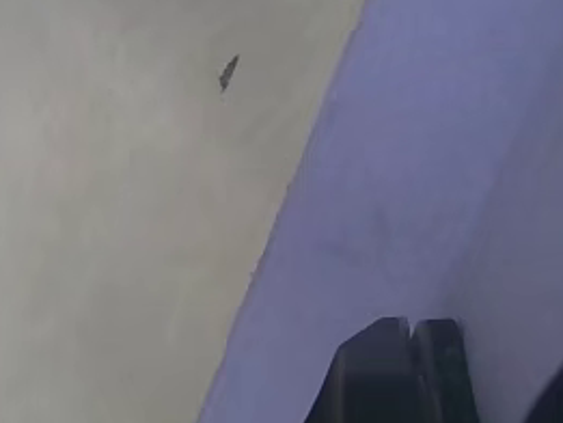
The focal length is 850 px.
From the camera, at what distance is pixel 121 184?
18.3cm

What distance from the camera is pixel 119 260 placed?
0.579ft

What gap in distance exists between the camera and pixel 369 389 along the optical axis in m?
0.07

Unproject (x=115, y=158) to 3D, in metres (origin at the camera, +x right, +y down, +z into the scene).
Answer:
(-0.035, -0.011, 0.187)

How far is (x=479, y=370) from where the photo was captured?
0.07 meters

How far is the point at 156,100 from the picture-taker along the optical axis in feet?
0.61

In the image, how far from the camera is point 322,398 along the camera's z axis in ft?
0.24

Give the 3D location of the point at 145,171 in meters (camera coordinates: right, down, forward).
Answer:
(-0.028, -0.008, 0.180)

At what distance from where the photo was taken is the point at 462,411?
2.66 inches

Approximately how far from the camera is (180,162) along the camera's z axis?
0.17 m

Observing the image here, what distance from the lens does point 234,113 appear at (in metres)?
0.17
